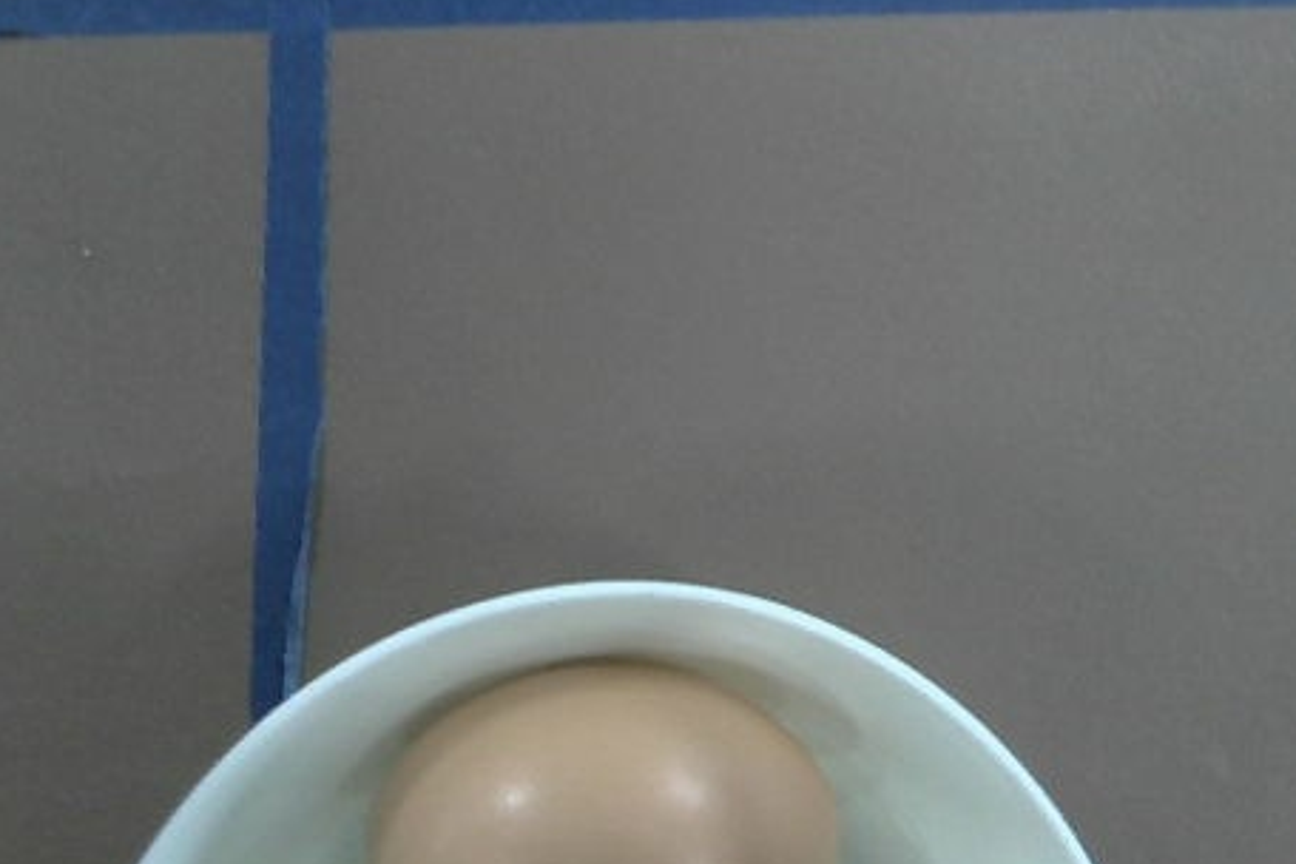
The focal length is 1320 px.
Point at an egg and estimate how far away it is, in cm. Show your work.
Pixel: (606, 839)
Opposite edges: (370, 837), (837, 837)
Apparent span = 837 - 370 = 467 px
True span ≈ 6.0 cm
Distance = focal length · true span / apparent span = 1320 · 6.0 / 467 = 17.0 cm
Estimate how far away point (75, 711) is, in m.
0.19
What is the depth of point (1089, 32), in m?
0.24
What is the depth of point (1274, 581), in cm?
21.4
